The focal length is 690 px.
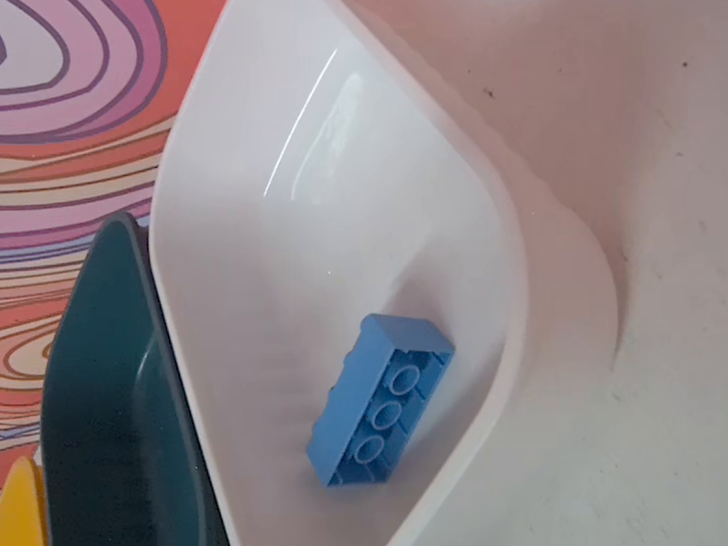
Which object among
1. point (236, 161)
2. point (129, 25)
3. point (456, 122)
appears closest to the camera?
point (456, 122)

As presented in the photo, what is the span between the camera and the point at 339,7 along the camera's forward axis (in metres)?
0.24

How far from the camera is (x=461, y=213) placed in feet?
0.89

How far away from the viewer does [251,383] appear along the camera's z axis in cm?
31.2

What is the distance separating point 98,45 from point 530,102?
0.32m

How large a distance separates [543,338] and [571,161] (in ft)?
0.28

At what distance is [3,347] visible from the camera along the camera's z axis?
634 mm

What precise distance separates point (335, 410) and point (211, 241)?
13.9 cm

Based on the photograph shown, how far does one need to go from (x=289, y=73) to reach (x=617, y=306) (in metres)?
0.21

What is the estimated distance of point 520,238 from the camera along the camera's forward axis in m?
0.17

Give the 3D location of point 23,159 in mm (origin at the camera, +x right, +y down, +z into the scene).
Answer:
(-244, -78, 497)

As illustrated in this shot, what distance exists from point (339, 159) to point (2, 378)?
1.553ft

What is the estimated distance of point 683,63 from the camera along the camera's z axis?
20.7 cm

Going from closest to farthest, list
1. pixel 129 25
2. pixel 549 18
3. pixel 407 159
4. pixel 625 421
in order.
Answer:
pixel 625 421
pixel 549 18
pixel 407 159
pixel 129 25

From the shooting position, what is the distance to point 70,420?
1.529ft

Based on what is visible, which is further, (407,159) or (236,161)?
(236,161)

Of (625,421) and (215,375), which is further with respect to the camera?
(215,375)

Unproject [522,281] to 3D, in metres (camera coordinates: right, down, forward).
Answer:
(0.039, 0.001, 0.167)

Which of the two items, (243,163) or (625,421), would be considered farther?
(243,163)

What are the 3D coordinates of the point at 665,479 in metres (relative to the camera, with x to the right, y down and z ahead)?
(0.087, 0.055, 0.202)

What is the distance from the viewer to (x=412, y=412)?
276 millimetres

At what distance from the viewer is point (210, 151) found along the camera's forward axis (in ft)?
1.20

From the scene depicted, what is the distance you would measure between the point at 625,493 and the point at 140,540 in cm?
31.4
